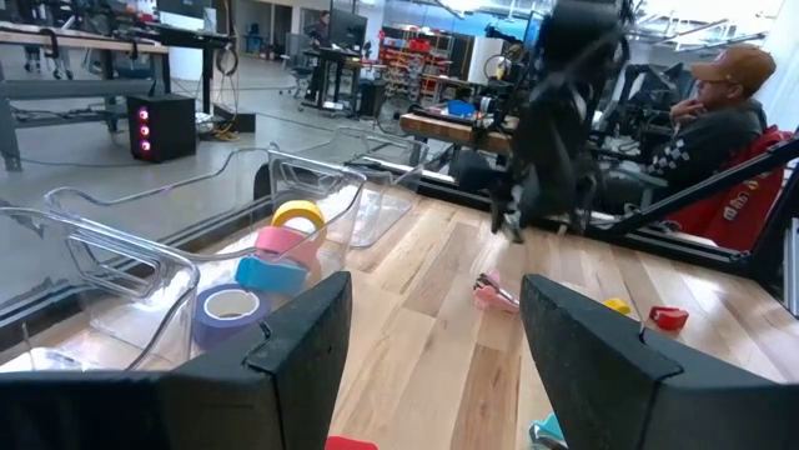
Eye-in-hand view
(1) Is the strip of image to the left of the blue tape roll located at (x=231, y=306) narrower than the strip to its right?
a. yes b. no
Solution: a.
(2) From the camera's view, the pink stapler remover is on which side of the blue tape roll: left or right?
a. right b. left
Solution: a.
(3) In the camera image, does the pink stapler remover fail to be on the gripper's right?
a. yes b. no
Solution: b.
